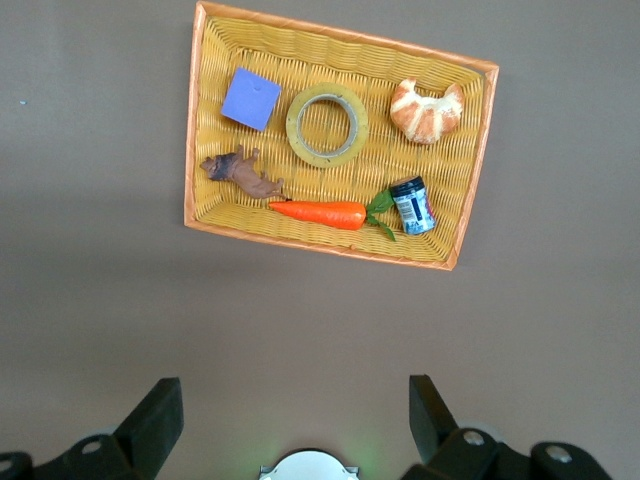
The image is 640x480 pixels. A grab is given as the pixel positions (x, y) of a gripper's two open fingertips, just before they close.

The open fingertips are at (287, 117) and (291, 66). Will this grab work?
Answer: No

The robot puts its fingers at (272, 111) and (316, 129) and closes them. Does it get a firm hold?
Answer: No

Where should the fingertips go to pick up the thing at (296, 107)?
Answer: [[338, 138], [360, 158]]

